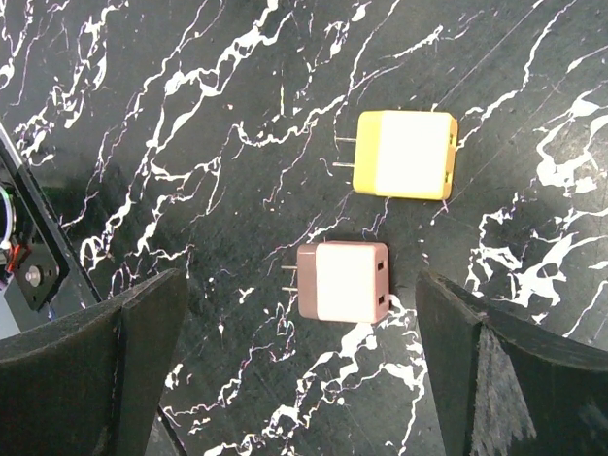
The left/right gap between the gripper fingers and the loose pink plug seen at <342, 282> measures 0.8 in to the right.
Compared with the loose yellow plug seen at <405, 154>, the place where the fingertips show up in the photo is lower.
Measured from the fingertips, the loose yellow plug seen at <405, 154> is 3.4 in away.
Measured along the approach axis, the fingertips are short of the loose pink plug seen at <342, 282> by 1.4 in.
